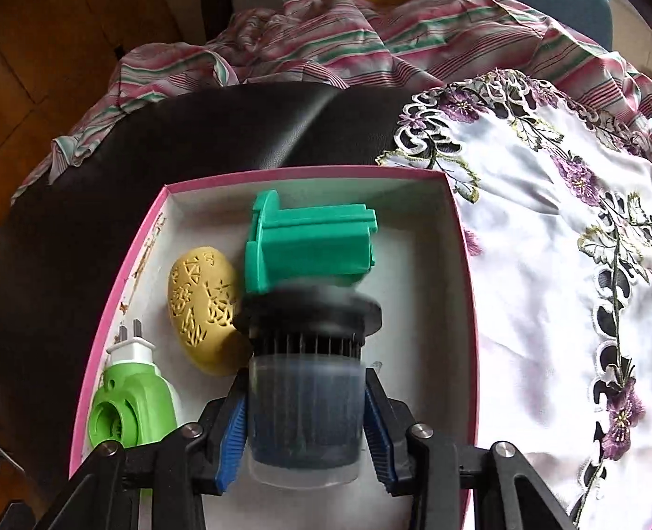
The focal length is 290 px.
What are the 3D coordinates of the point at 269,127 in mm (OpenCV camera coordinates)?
(-53, -138, 263)

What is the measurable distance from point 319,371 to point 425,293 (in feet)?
0.271

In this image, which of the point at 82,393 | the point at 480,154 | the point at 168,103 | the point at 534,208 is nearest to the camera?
the point at 82,393

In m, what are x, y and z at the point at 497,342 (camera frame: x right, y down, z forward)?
(0.092, 0.038, 0.130)

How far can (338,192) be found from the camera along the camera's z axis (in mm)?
168

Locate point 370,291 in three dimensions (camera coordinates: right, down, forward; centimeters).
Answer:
(2.3, 1.4, 14.8)

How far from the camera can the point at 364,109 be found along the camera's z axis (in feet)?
0.840

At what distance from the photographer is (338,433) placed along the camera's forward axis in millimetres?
79

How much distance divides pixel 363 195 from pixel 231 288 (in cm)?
9.1

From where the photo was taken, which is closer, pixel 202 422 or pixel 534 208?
pixel 202 422

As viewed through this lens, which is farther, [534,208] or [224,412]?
[534,208]

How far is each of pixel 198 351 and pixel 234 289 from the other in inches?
1.34

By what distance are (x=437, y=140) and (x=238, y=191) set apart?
164mm

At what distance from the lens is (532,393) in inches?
4.43

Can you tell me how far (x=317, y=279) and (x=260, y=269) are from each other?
3.3 cm

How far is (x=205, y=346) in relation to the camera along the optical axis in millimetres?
114

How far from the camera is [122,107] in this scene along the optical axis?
39.2 cm

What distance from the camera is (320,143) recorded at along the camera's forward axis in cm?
23.6

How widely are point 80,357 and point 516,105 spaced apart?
0.479 metres

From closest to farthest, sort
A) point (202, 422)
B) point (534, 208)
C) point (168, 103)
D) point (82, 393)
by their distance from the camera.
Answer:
point (202, 422), point (82, 393), point (534, 208), point (168, 103)

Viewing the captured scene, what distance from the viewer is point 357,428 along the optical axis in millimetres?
84

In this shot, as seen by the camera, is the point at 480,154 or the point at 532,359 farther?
the point at 480,154

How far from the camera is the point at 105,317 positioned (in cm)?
12.9
